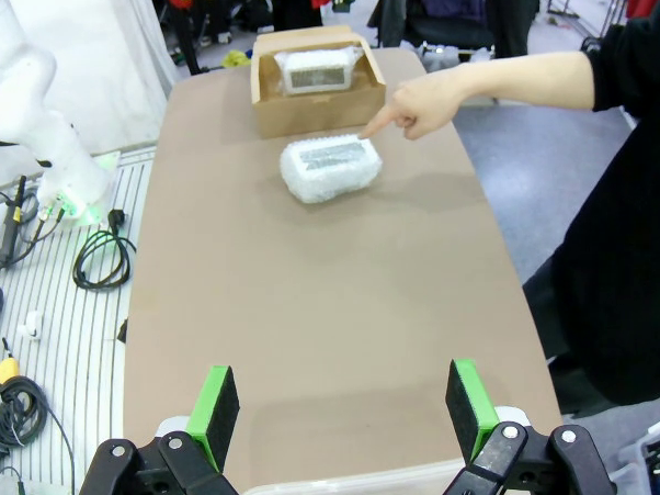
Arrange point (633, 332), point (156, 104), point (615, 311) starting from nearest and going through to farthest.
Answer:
point (633, 332) → point (615, 311) → point (156, 104)

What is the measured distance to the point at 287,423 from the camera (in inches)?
18.46

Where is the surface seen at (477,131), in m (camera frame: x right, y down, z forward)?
(0.812, -0.647, 2.051)

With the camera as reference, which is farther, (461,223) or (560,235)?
(560,235)

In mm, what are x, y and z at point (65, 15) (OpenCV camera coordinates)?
(-1165, -1026, 1266)

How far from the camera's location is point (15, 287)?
0.76 m

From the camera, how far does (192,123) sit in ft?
2.60

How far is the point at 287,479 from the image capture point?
431 millimetres

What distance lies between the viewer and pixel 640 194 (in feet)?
1.38

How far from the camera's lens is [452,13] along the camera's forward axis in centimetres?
202.6

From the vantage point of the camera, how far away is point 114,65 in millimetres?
1560

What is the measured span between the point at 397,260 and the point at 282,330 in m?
0.20

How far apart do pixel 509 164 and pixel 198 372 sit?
1890mm

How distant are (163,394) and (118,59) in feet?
5.53

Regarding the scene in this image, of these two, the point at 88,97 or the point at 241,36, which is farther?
the point at 241,36

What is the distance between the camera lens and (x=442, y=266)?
0.57m

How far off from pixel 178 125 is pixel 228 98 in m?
0.13

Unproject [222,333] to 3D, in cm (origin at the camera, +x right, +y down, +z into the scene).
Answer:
(-15.2, 12.0, 54.1)

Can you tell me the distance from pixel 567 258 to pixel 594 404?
1.043ft

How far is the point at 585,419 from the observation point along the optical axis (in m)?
1.22

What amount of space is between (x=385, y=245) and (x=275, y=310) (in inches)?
7.48

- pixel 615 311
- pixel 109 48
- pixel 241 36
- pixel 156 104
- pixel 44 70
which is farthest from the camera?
pixel 241 36

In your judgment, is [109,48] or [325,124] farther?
[109,48]
